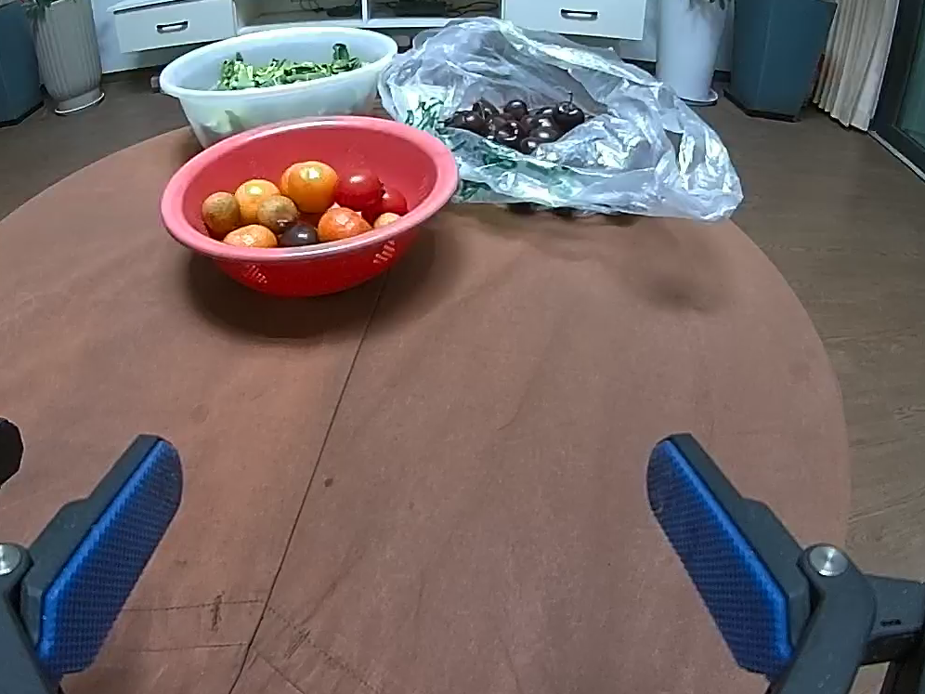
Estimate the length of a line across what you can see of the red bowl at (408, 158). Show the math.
True size ≈ 17.6 cm
Edge pixels: (164, 222), (454, 190)
Size in pixels = √((454 − 164)² + (222 − 190)²) = 292 px
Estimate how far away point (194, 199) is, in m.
0.370
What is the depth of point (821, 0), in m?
1.492
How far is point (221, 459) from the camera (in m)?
0.253
